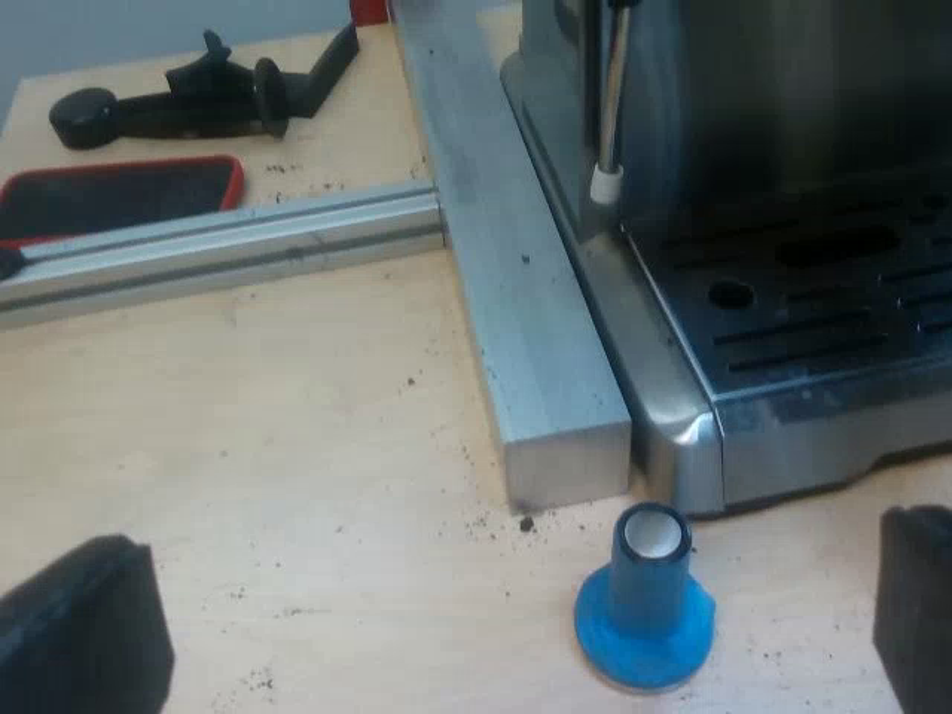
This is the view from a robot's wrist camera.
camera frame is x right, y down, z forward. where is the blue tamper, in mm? (52, 78, 306)
